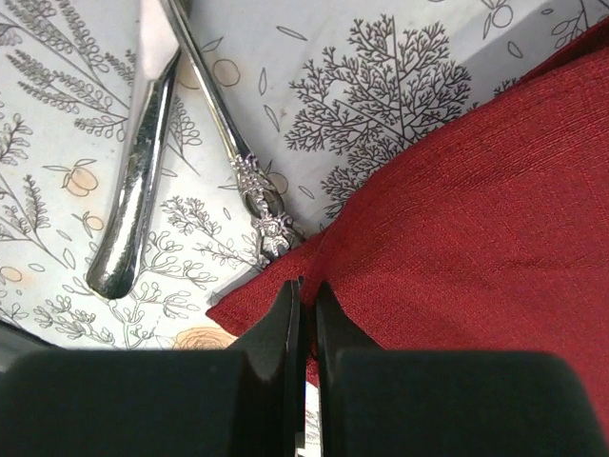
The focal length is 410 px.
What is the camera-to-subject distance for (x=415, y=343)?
0.615 ft

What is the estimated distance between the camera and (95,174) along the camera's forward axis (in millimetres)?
149

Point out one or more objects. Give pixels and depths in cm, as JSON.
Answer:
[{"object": "fork handle", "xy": [255, 190], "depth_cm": 14.7}, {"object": "silver knife", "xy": [137, 171], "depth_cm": 14.3}, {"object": "cloth", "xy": [528, 209], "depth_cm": 14.4}]

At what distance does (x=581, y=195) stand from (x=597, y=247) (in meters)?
0.027

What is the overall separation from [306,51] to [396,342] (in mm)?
130

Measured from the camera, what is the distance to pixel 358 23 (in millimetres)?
116

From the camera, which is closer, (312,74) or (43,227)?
(312,74)

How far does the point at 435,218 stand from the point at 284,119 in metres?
0.064

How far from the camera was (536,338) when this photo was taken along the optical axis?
18.8 centimetres

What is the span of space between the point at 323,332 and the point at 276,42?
84 mm

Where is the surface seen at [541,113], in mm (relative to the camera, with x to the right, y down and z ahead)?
(73, -35, 123)

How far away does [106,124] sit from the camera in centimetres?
13.7

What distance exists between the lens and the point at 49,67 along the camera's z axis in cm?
12.6

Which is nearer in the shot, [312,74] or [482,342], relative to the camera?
[312,74]

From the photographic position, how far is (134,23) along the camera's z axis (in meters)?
0.118

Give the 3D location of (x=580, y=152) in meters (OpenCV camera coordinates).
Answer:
(0.090, -0.025, 0.130)

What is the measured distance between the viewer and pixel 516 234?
5.94 inches

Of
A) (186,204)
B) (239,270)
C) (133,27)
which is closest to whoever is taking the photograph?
(133,27)
